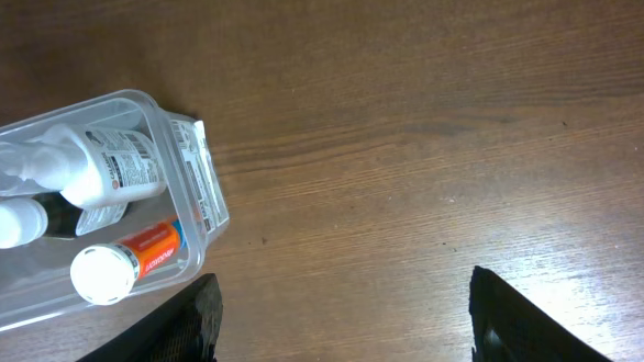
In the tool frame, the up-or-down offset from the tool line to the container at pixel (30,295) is 19.4 centimeters down.
